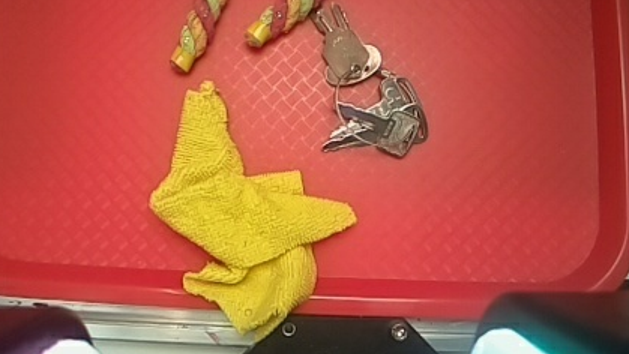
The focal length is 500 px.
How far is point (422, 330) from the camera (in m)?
0.291
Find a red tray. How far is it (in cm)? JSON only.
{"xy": [592, 65], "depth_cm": 30.7}
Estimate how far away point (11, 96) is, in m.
0.314
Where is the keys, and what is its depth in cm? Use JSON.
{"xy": [374, 119], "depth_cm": 30.5}
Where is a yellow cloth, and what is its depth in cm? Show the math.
Pixel: (243, 218)
Edges: (171, 162), (313, 289)
Span in the image = sqrt((313 - 171)^2 + (289 - 162)^2) = 191 px
Real span: about 11.1 cm
Distance from the camera = focal length * real span / span in the image = 500 * 11.1 / 191 = 29.1 cm
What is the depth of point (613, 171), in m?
0.291
